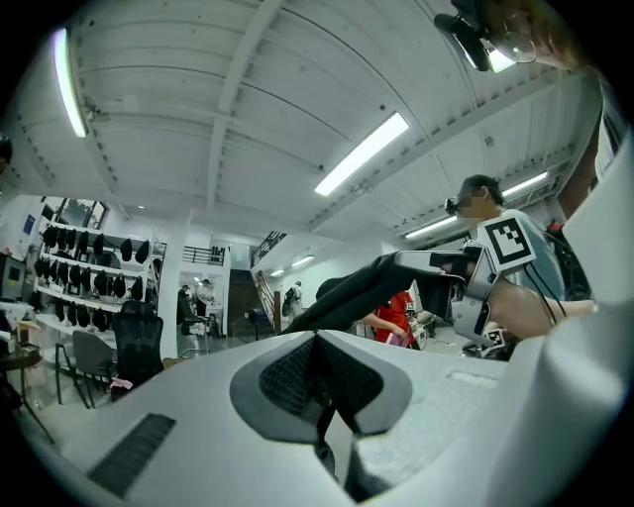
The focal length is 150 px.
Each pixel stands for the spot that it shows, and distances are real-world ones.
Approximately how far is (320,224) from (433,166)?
7.307 feet

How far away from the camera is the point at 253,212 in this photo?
8.707ft

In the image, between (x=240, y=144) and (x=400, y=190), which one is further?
(x=400, y=190)

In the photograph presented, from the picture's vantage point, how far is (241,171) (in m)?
1.796

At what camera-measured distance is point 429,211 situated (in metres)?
2.887

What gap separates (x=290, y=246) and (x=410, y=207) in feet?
10.958

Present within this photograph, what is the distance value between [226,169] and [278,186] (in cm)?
80.6

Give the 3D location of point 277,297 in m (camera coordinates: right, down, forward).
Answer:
(-1.130, 1.244, 4.419)

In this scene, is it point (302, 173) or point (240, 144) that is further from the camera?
point (302, 173)

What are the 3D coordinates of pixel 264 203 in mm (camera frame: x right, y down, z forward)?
(-898, -965, 2539)

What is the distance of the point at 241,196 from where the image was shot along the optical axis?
7.513 ft

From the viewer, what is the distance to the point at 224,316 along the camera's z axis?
3443 mm

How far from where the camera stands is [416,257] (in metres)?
0.197

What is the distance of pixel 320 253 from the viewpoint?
4767 mm

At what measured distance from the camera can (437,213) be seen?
9.194 feet

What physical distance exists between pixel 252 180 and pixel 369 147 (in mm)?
1669

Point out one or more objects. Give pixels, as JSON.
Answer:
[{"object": "cloth", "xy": [367, 288]}]

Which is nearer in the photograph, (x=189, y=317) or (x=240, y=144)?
(x=240, y=144)
